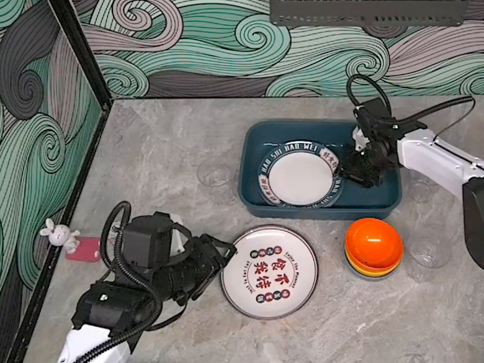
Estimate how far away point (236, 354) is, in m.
0.824
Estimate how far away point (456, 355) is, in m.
0.819
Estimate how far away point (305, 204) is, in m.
0.993
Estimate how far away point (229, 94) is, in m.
1.267
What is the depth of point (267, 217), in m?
1.002
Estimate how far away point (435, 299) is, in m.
0.890
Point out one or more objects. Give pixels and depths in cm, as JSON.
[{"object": "yellow middle bowl", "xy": [360, 270], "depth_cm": 86.7}, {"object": "orange top bowl", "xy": [372, 244], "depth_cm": 91.7}, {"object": "clear glass near bowls", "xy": [429, 254], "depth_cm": 93.9}, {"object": "clear glass", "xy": [212, 171], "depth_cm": 104.8}]
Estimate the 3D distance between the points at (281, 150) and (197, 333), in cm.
44.1
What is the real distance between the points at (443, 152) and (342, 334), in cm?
40.3
